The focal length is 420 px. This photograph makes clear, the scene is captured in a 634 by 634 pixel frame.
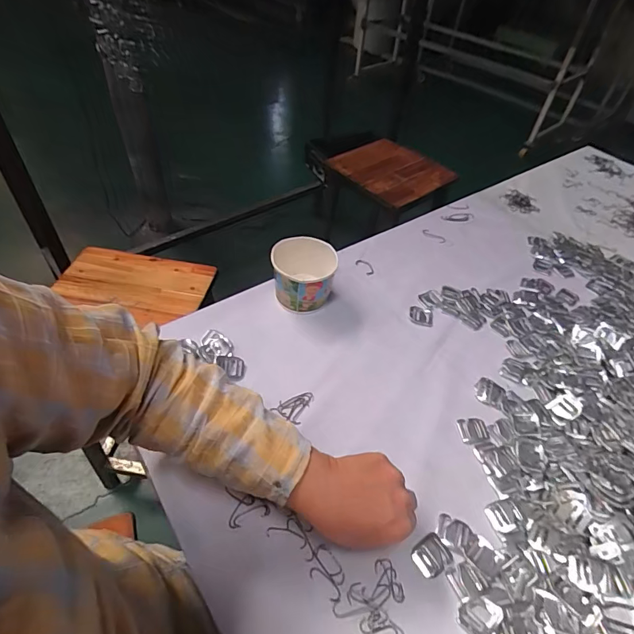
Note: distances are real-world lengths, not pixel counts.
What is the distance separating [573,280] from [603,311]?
0.277 ft

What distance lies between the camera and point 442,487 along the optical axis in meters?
0.45

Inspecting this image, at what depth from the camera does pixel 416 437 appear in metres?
0.49

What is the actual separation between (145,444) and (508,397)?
1.403 feet

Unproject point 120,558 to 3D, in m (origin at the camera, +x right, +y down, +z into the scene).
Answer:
(-0.182, 0.223, 0.383)

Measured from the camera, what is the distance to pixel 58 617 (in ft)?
0.69

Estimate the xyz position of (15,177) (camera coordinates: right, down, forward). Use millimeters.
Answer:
(-815, -377, 1116)

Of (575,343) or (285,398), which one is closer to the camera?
(285,398)

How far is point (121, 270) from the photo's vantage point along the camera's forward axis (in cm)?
87.3

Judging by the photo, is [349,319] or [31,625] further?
[349,319]

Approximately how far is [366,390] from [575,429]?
0.25m

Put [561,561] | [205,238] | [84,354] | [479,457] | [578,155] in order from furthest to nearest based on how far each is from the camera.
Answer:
[205,238], [578,155], [479,457], [561,561], [84,354]

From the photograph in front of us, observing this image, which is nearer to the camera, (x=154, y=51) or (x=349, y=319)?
(x=349, y=319)

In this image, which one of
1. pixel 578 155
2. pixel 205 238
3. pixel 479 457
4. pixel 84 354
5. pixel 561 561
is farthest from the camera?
pixel 205 238

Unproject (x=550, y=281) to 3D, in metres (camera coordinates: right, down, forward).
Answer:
(0.384, -0.058, 0.688)

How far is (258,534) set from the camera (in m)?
0.40

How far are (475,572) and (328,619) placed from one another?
0.15 meters

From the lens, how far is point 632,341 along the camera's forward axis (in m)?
0.56

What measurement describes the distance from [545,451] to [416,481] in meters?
0.15

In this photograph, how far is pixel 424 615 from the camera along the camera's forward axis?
37.2cm

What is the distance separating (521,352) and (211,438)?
1.465 ft

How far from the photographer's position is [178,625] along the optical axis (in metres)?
0.37

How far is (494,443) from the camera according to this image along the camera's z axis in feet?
1.59
